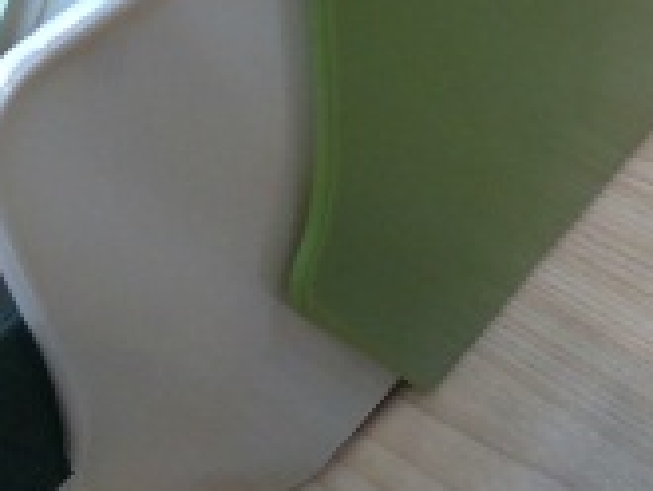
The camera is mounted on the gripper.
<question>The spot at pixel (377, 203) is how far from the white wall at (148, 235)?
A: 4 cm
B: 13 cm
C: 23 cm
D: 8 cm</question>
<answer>A</answer>
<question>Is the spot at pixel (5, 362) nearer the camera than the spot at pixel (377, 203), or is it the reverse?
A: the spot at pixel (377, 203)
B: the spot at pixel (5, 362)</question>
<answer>B</answer>
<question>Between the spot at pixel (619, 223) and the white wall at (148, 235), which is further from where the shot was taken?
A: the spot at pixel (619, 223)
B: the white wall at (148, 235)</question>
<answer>A</answer>
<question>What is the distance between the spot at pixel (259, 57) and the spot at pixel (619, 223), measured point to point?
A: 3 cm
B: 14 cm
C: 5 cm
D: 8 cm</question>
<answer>B</answer>
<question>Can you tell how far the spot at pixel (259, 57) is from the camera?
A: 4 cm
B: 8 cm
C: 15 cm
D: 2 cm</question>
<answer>B</answer>
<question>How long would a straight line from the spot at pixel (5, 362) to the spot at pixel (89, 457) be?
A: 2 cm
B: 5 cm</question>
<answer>A</answer>
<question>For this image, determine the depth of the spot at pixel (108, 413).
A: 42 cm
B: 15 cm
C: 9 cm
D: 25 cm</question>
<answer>C</answer>
